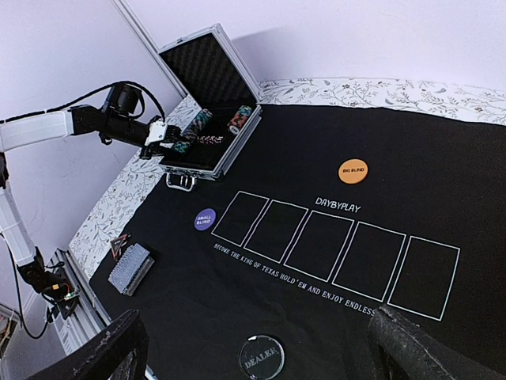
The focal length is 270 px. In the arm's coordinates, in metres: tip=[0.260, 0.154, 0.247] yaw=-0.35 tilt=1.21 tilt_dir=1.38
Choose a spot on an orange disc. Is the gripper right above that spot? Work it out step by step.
Orange disc: at (353, 170)
Spot straight below the gripper: (344, 360)
Offset right in the picture ≈ 0.069 m
Offset up in the picture ≈ 0.271 m
Picture right, in the arm's axes = (cos(yaw), sin(yaw)) = (cos(-0.35), sin(-0.35)) = (0.939, -0.343)
Picture up, in the arm's axes = (-sin(yaw), cos(yaw)) = (0.343, 0.939)
Move = offset right × picture right + offset up × picture up = 0.069 × (0.939, -0.343) + 0.271 × (0.343, 0.939) = (0.158, 0.231) m
New position = tip + move = (0.260, 0.154) + (0.158, 0.231) = (0.418, 0.385) m
Length of the move = √(0.158² + 0.231²) = 0.280 m
Lined up (within 0.02 m)? 0.280 ≥ 0.02, so no
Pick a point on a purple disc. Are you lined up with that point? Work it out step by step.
Purple disc: at (206, 218)
Spot straight below the gripper: (344, 360)
Offset right in the picture ≈ -0.203 m
Offset up in the picture ≈ 0.268 m
Picture right, in the arm's axes = (cos(yaw), sin(yaw)) = (cos(-0.35), sin(-0.35)) = (0.939, -0.343)
Picture up, in the arm's axes = (-sin(yaw), cos(yaw)) = (0.343, 0.939)
Move = offset right × picture right + offset up × picture up = -0.203 × (0.939, -0.343) + 0.268 × (0.343, 0.939) = (-0.099, 0.321) m
New position = tip + move = (0.260, 0.154) + (-0.099, 0.321) = (0.161, 0.475) m
Length of the move = √((-0.099)² + 0.321²) = 0.336 m
Lined up (within 0.02 m)? 0.336 ≥ 0.02, so no
